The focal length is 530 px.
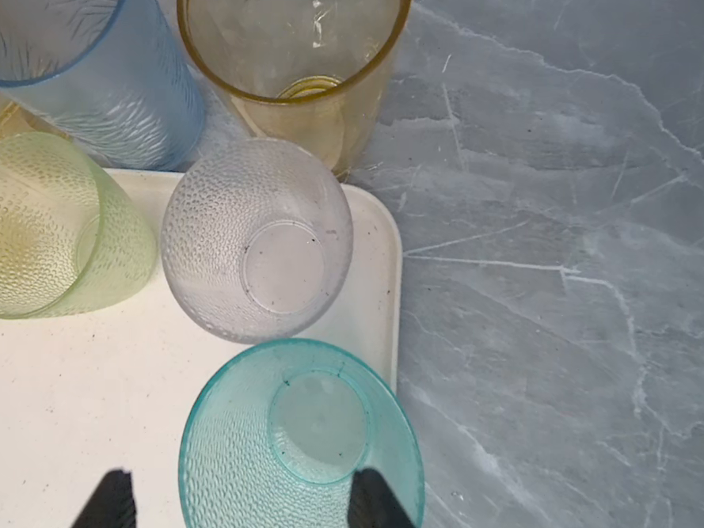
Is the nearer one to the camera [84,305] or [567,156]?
[84,305]

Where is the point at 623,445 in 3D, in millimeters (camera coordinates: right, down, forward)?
(124, 78, 296)

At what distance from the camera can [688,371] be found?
301mm

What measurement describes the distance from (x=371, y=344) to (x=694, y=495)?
155 millimetres

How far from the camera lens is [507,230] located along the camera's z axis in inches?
12.17

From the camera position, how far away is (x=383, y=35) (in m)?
0.204

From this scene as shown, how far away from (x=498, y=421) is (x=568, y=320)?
0.060 meters

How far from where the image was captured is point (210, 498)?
0.183m

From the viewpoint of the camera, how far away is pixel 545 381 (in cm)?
30.0

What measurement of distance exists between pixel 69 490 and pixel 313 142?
22.7 centimetres

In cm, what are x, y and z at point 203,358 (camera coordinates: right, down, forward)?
(-8.5, 4.8, 29.7)

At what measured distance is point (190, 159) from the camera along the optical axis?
313mm

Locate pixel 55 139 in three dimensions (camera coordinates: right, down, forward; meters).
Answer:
(-0.130, -0.051, 0.211)

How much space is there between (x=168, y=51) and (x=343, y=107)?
9.9 centimetres

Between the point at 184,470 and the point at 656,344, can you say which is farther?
the point at 656,344

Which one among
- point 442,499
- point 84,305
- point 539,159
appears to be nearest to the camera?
point 84,305

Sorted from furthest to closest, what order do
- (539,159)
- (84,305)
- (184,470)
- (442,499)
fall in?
(539,159)
(442,499)
(84,305)
(184,470)

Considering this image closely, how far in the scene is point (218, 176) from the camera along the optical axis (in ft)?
0.714

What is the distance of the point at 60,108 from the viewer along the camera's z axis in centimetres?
19.8

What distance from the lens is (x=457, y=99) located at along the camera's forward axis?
0.318 metres

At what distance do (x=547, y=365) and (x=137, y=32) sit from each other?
0.247m

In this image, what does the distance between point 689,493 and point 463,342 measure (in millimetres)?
112
